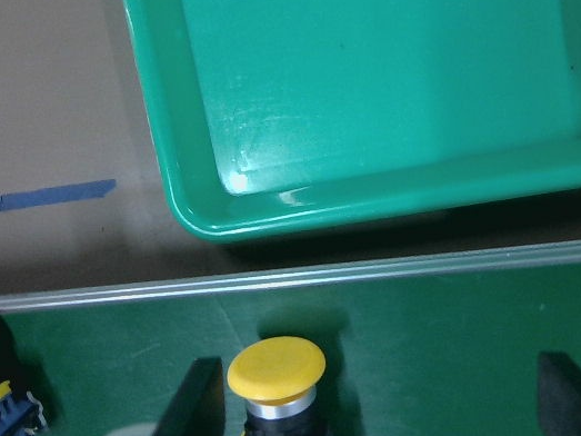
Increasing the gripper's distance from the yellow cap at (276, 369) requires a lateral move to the right.
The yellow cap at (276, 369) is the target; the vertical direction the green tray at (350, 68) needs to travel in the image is down.
